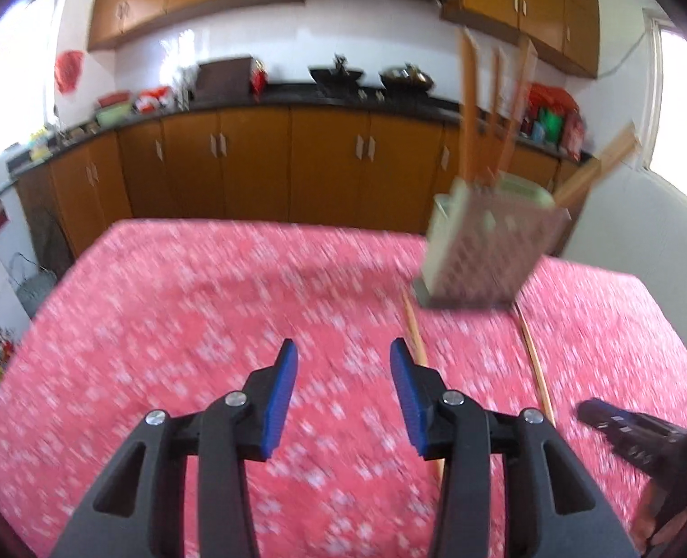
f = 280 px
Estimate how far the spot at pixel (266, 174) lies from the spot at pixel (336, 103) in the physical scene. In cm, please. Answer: 52.3
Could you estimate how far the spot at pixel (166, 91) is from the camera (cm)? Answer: 138.1
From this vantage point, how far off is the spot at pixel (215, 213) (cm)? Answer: 151.4
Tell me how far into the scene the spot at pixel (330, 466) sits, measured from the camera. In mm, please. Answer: 162
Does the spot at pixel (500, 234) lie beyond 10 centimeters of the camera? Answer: Yes.
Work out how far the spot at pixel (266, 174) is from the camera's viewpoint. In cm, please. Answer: 136.4
